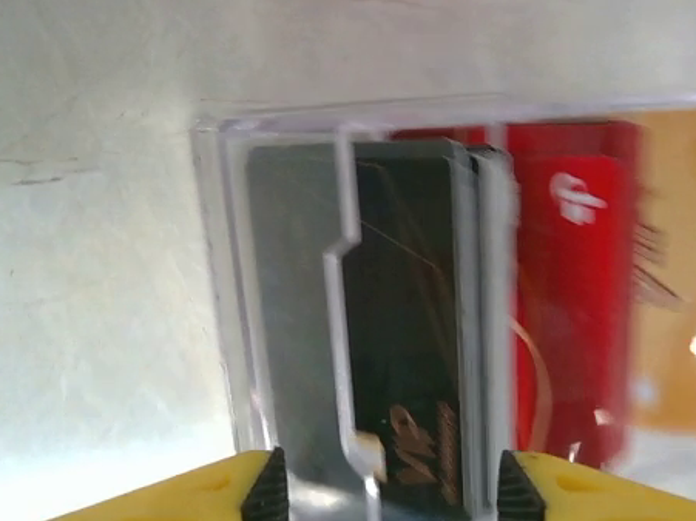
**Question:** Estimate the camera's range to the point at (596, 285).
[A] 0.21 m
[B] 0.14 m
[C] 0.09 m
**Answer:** B

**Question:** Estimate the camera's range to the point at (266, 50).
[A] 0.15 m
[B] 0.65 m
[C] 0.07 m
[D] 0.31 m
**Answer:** A

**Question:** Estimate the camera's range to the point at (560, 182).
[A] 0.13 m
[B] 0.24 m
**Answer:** A

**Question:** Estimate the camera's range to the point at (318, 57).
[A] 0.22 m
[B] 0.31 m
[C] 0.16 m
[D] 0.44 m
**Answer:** C

